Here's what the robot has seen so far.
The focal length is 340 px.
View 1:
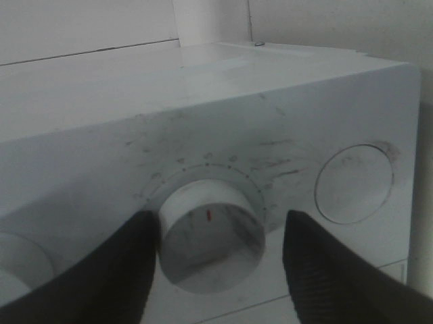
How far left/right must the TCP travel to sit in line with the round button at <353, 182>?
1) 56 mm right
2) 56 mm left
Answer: 1)
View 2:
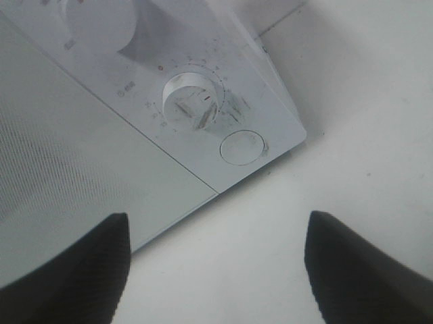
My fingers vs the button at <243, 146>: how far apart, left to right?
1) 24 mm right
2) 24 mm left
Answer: 1)
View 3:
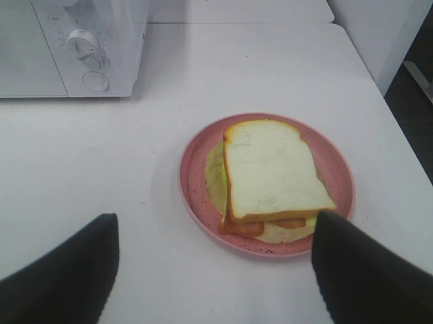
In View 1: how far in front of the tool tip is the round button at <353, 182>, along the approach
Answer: 21 mm
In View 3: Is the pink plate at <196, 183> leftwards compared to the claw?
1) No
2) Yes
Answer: 2)
